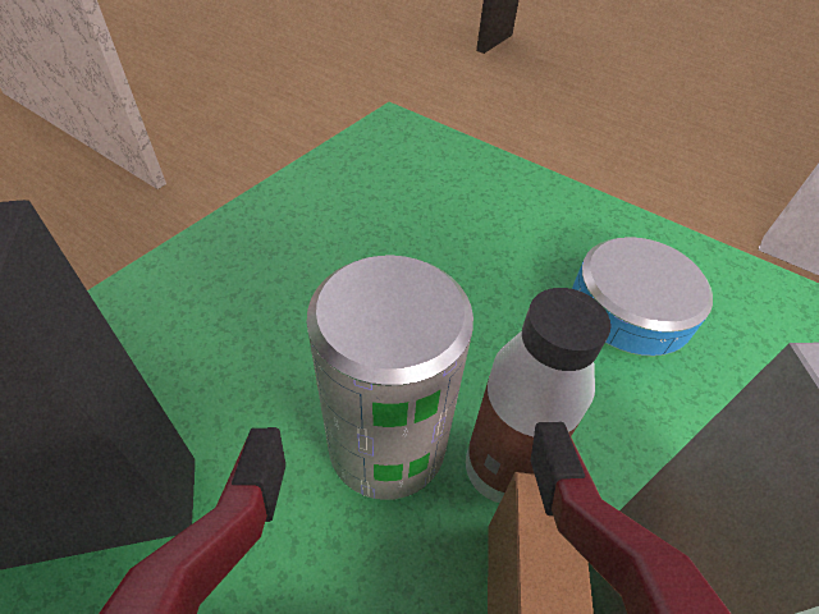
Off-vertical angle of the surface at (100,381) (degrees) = 0
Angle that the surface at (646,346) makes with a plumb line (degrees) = 0
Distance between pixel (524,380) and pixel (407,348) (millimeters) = 49
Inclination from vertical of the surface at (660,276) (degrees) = 90
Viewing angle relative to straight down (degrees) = 40
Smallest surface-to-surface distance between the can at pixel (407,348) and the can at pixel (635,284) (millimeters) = 125
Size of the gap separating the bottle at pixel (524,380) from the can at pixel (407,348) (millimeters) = 12
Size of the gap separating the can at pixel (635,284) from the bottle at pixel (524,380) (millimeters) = 92
